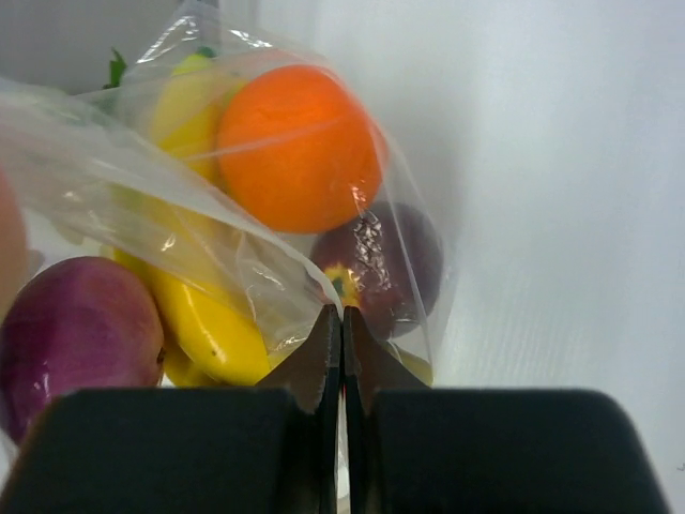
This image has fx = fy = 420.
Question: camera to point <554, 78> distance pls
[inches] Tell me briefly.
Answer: The photo places point <554, 78> at a depth of 10.9 inches.

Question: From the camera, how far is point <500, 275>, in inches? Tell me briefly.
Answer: The distance from the camera to point <500, 275> is 10.9 inches.

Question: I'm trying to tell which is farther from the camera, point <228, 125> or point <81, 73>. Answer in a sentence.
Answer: Of point <228, 125> and point <81, 73>, the one farther from the camera is point <81, 73>.

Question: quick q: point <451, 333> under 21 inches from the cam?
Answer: Yes.

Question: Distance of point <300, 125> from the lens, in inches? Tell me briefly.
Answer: The camera is separated from point <300, 125> by 6.8 inches.

